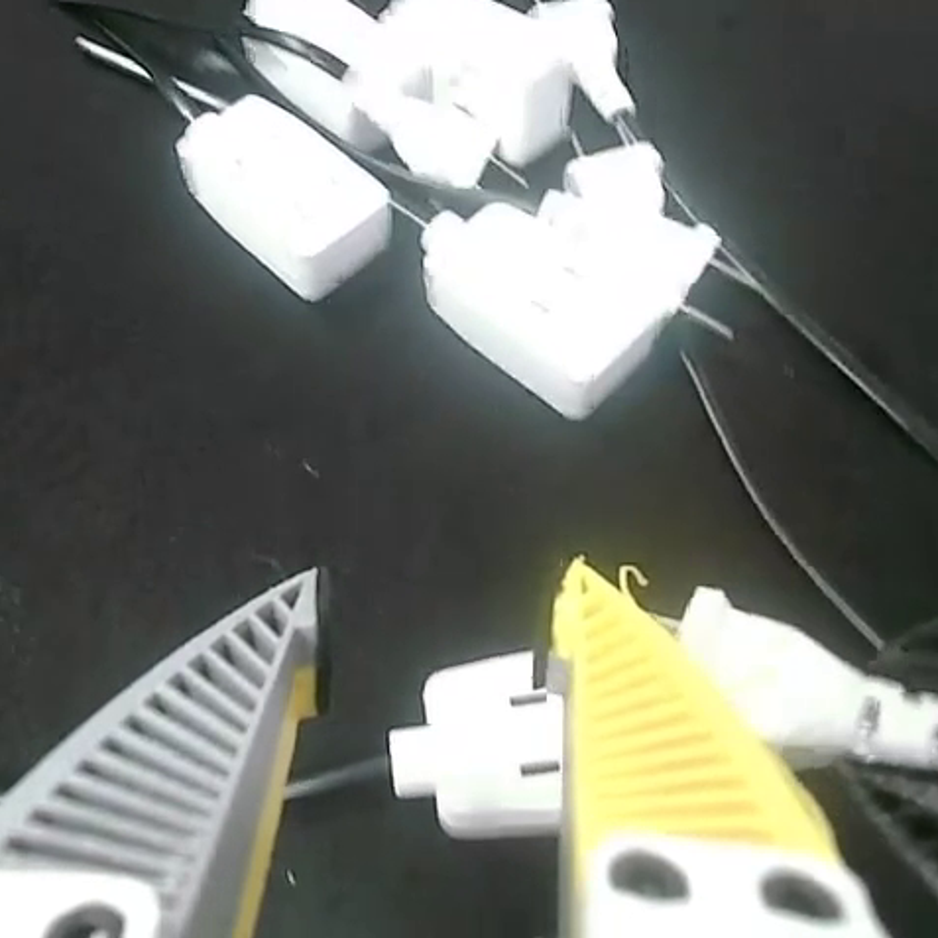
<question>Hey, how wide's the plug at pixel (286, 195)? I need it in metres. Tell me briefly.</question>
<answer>Close to 0.033 m.</answer>
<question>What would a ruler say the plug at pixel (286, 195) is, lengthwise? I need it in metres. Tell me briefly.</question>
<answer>0.056 m, roughly.</answer>
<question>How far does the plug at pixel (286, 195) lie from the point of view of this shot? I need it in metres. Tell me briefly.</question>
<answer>Estimated at 0.212 m.</answer>
